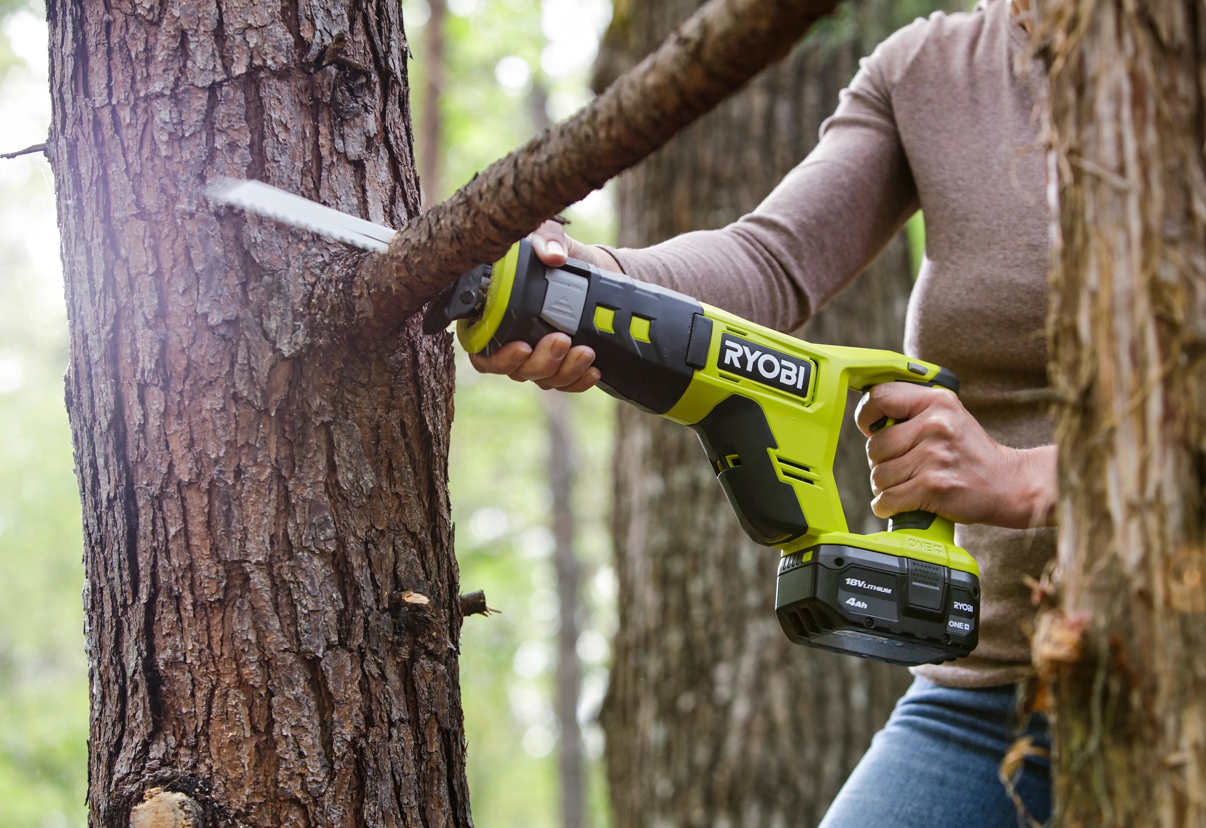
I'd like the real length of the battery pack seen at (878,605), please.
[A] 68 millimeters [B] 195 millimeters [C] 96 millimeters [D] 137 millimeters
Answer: D
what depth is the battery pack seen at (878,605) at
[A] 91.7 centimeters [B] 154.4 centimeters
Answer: A
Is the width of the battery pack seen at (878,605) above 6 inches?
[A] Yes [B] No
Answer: B
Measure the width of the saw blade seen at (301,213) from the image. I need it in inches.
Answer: 0.7 inches.
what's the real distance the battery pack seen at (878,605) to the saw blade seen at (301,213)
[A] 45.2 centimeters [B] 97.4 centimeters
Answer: A
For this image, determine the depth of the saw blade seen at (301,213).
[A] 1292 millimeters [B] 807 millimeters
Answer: B
